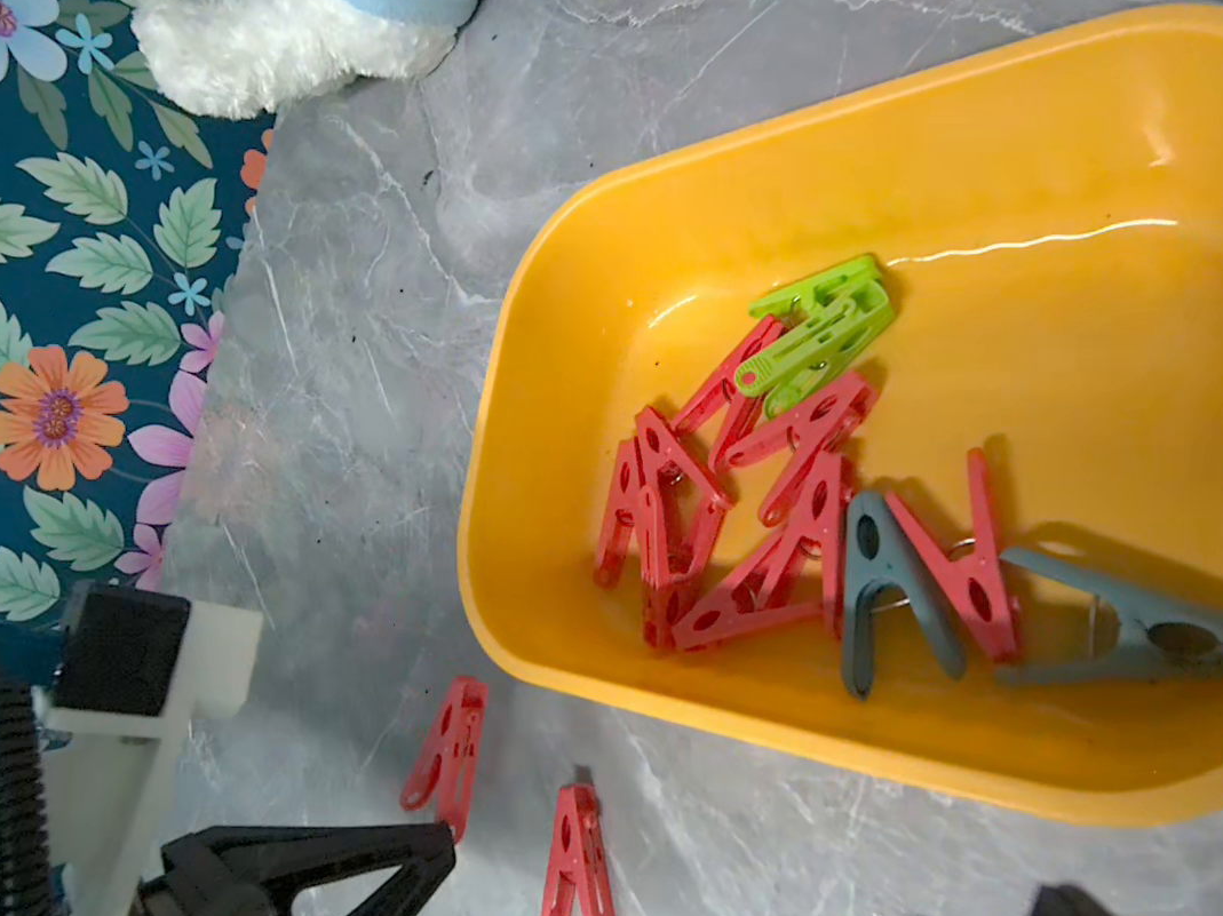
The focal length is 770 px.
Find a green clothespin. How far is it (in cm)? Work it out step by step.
Pixel: (793, 301)
Edges: (755, 317), (877, 268)
Apparent span = √((877 − 755)² + (317 − 268)²) = 131 px
Real span ≈ 4.5 cm
Depth = focal length × real span ÷ apparent span = 770 × 4.5 ÷ 131 = 26.5 cm
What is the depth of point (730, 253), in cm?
28.8
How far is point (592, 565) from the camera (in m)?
0.307
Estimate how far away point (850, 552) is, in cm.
23.7
